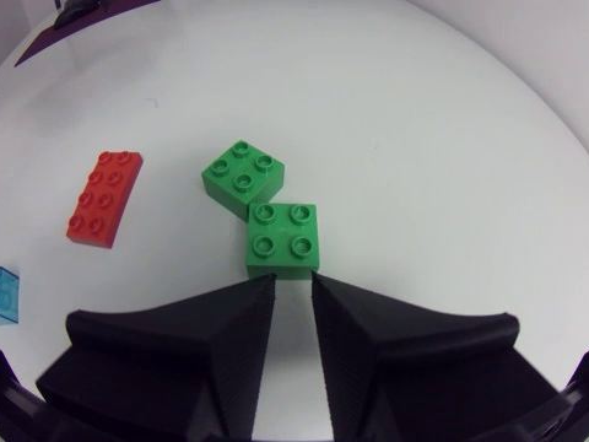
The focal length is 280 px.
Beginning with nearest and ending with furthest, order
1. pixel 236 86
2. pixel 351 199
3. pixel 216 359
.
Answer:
pixel 216 359, pixel 351 199, pixel 236 86

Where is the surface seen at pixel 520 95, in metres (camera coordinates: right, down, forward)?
(0.339, -0.182, 0.281)

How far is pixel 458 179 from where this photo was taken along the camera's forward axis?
174 mm

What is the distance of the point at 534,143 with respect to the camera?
8.66 inches

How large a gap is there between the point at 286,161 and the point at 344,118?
63 millimetres

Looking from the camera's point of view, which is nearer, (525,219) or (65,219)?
(65,219)

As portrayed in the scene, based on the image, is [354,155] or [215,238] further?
[354,155]

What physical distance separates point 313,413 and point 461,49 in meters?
0.50

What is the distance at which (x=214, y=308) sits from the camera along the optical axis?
0.06 metres

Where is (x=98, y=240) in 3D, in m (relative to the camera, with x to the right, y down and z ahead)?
(-0.104, 0.012, 0.122)

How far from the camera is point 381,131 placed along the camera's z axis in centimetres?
19.1

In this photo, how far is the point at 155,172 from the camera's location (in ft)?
0.52

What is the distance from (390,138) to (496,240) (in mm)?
105

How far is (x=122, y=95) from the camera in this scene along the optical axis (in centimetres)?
19.8

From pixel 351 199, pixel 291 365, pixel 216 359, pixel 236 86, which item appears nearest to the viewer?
pixel 216 359

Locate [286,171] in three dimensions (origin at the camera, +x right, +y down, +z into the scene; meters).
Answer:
(-0.005, -0.030, 0.165)

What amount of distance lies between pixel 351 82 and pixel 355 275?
6.85 inches

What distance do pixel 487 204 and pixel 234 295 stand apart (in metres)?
0.18

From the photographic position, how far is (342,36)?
11.00 inches

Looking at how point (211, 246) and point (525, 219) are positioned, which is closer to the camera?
point (211, 246)

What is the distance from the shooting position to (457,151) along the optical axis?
0.19 m

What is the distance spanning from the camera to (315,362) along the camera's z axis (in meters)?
0.11

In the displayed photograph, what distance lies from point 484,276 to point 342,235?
0.304ft
